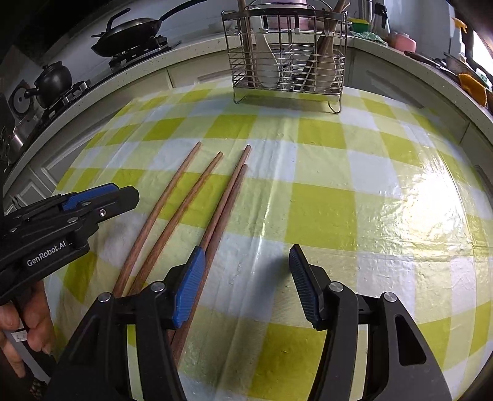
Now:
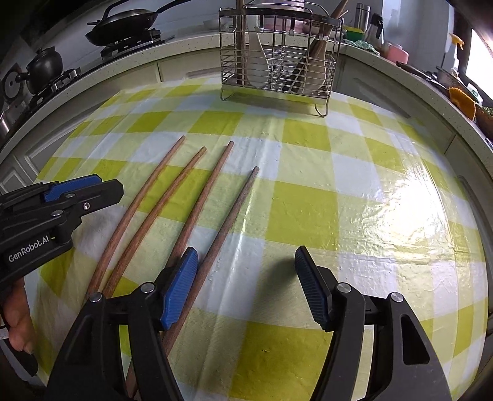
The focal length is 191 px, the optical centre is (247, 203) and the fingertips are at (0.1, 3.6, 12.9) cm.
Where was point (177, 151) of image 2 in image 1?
[193, 157]
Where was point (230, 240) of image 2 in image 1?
[250, 244]
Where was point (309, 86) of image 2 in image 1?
[321, 84]
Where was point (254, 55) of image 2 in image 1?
[263, 57]
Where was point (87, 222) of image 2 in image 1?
[108, 231]
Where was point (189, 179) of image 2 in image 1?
[207, 185]
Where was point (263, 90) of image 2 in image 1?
[275, 91]
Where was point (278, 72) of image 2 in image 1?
[288, 71]
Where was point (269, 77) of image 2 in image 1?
[280, 77]
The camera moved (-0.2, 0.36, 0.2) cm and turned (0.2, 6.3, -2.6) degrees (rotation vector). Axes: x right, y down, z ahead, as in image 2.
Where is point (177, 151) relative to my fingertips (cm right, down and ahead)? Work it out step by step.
Same point in image 1: (193, 157)
Lens distortion: small
Corrected for the turn = (193, 157) rotated by (-0.2, -6.3, 2.6) degrees = (172, 153)
Disparity in x = 172 - 177 = -5 px, too small to triangulate
Depth by eye ≈ 19.3 cm
Right of the camera ≈ -7.8 cm
Down from the camera ≈ -5.7 cm
From the fingertips = (right, down, depth) - fingertips = (-7.8, -5.7, 19.3) - (0.1, 3.6, 12.9) = (-7.9, -9.3, 6.4) cm
Between the fingers? no
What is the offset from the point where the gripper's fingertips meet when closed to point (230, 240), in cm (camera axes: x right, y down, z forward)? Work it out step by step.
Same point in image 1: (250, 244)
Lens distortion: small
Corrected for the turn = (250, 244) rotated by (-0.2, -6.3, 2.6) degrees = (227, 245)
Disparity in y = 245 - 240 = 5 px, too small to triangulate
Depth by eye ≈ 13.5 cm
Right of the camera = (x - centre x) × depth / focal length = (230 - 247) × 13.5 / 191 = -1.2 cm
Down from the camera = (y - centre y) × depth / focal length = (240 - 203) × 13.5 / 191 = 2.6 cm
From the fingertips = (right, down, depth) - fingertips = (-1.2, 2.6, 13.5) - (0.1, 3.6, 12.9) = (-1.3, -1.0, 0.6) cm
Between the fingers? maybe
